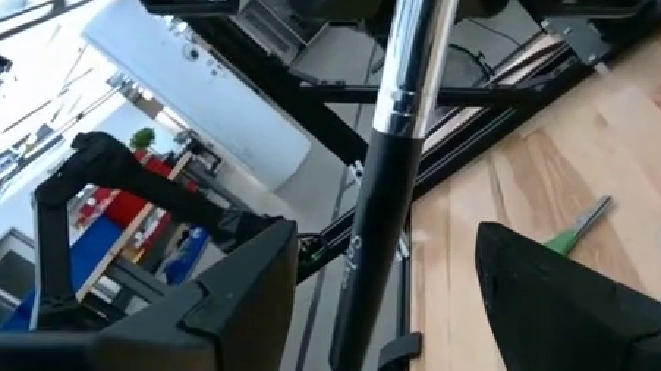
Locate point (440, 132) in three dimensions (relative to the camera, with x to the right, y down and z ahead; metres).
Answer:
(0.174, -0.084, 0.744)

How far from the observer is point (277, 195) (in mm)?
4794

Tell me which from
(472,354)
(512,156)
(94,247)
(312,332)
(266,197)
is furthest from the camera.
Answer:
(266,197)

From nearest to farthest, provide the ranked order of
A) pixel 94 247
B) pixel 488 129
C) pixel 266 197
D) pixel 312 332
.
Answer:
pixel 488 129 < pixel 312 332 < pixel 94 247 < pixel 266 197

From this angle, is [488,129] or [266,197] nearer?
[488,129]

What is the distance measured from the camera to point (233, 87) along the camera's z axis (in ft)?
14.550

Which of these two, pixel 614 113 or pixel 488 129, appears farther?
pixel 488 129

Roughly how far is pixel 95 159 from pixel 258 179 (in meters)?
3.820

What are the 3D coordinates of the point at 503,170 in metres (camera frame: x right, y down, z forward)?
(0.212, -0.018, 0.577)

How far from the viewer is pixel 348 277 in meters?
0.114

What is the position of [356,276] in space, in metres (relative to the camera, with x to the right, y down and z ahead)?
(0.006, 0.021, 0.112)

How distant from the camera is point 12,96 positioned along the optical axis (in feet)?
15.233

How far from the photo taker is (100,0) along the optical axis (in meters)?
4.090

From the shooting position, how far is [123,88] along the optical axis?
5.002m

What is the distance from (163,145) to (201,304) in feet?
15.299

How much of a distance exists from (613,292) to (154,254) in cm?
414.6

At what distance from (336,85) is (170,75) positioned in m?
3.923

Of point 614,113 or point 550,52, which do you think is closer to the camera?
point 614,113

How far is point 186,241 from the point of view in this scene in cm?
405.4

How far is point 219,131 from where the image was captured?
14.164 feet

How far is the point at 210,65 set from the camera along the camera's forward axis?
436.4 cm

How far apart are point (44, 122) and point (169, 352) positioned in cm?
557.1

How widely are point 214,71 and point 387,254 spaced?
452.4cm
